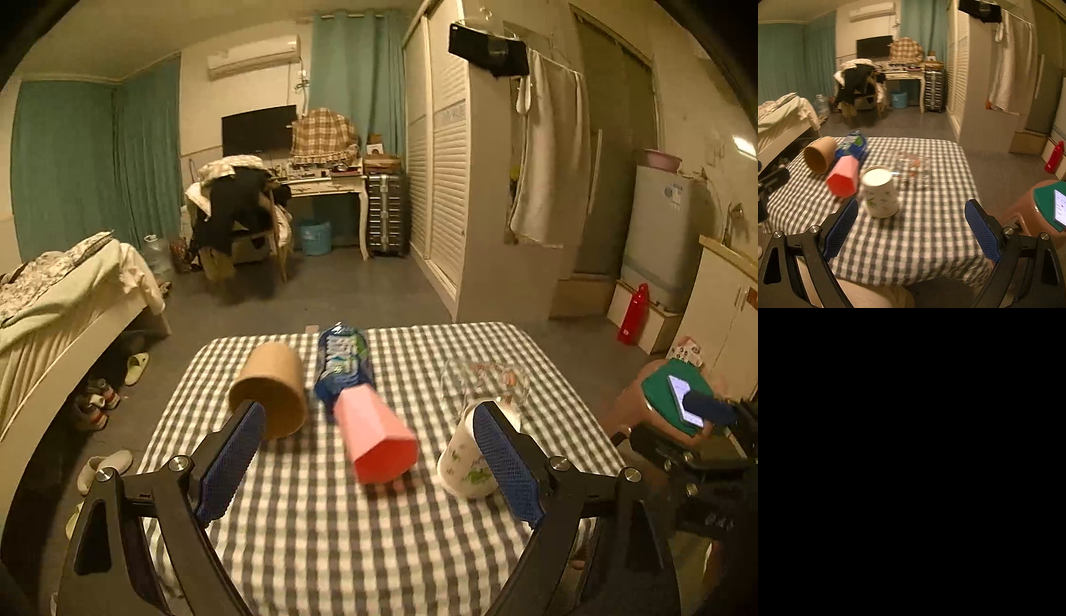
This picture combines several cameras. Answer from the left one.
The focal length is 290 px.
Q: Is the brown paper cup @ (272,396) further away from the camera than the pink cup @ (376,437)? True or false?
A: true
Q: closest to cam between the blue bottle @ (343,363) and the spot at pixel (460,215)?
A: the blue bottle @ (343,363)
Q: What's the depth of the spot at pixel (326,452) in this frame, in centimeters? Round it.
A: 29 cm
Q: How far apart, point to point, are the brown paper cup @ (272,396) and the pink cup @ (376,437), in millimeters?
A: 170 mm
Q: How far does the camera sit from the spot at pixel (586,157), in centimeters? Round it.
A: 98 cm
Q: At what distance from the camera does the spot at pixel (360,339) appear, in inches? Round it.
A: 15 in
